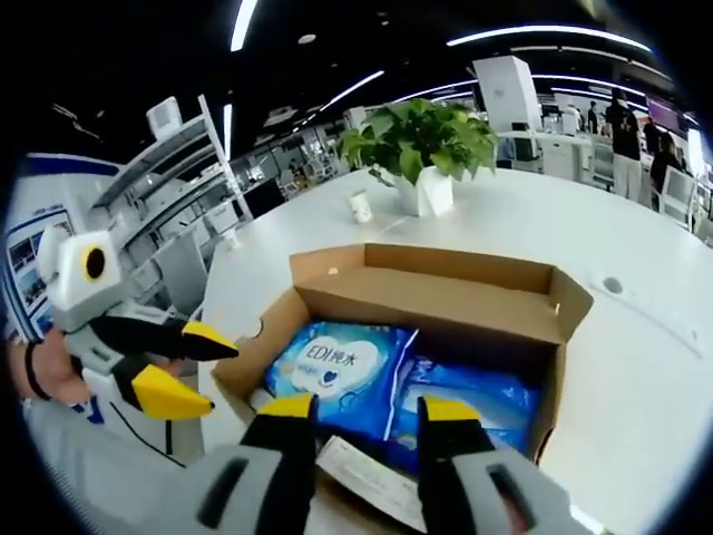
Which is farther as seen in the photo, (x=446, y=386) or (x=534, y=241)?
(x=534, y=241)

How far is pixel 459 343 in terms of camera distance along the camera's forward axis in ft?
0.580

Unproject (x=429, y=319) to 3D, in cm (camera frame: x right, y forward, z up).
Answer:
(5.1, 18.5, -2.6)

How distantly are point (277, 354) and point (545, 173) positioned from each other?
320.1 centimetres

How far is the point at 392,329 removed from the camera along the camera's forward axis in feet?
0.693

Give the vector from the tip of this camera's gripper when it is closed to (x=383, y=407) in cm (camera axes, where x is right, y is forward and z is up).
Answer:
(0.1, 2.8, -3.3)

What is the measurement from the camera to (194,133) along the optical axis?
1442 mm

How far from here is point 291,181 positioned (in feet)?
14.775

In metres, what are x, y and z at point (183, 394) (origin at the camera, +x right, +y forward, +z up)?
(-0.096, 0.085, -0.056)

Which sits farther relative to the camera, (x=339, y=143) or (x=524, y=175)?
(x=524, y=175)

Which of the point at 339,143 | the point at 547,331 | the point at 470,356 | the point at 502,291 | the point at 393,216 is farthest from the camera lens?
the point at 393,216

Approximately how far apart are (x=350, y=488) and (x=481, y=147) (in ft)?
1.905

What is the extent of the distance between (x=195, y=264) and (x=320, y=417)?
4.056ft

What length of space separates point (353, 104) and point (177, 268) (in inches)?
231.35

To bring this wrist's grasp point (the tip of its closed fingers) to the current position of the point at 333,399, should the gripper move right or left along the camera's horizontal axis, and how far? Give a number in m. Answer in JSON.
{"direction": "left", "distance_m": 0.039}

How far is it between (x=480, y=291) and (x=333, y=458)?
0.734ft

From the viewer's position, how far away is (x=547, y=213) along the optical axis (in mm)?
418

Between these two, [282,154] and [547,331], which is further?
[282,154]

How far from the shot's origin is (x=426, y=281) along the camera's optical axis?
0.971 ft

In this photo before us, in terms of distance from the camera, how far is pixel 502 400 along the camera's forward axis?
0.132 m

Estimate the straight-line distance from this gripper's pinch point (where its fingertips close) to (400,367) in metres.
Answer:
0.052

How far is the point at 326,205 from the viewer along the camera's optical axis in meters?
0.963

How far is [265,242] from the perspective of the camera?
0.834m

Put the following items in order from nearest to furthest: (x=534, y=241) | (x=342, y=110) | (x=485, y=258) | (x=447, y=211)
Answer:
(x=485, y=258) → (x=534, y=241) → (x=447, y=211) → (x=342, y=110)

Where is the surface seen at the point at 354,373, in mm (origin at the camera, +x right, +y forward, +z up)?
(-10, 195, -76)

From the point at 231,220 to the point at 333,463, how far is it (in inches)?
86.34

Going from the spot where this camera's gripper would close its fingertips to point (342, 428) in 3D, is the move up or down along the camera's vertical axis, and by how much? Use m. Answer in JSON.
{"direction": "down", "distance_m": 0.051}
